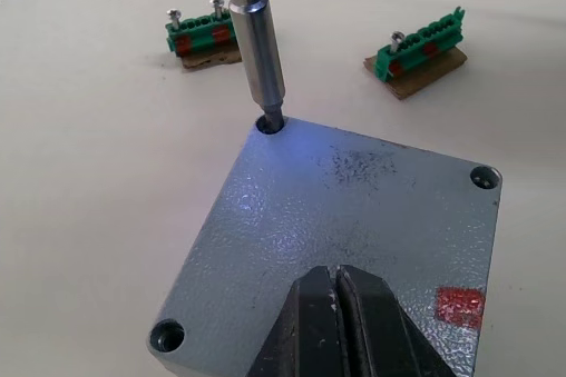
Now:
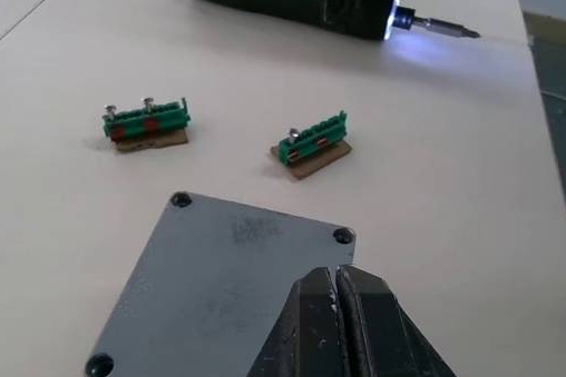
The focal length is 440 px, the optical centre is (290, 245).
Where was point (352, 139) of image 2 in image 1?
[468, 45]
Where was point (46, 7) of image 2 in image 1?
out of view
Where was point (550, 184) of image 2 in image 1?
out of view
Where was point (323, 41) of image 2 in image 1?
out of view
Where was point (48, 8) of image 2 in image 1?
out of view
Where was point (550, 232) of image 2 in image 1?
out of view
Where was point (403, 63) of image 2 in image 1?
out of view
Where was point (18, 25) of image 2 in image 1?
out of view
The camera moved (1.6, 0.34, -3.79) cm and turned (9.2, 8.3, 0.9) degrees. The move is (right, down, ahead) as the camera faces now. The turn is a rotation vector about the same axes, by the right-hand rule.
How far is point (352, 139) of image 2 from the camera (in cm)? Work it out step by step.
Same point in image 1: (468, 45)
Lens distortion: small
Corrected for the turn = (468, 45) rotated by (-9.2, -8.3, -0.9) degrees = (388, 130)
Shift in x = 388 - 352 = 36 px
Pixels from centre = 388 - 290 = 98 px
Depth = (focal length * move right - pixels from centre * move ahead) / shift = (440 * 1.6 - 98 * (-3.79)) / 36 = (704 - (-371.42)) / 36 = 1075.42 / 36 = 29.9 cm
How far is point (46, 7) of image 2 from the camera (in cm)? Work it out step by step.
Same point in image 1: out of view, so can't triangulate
Depth ≈ 35.8 cm
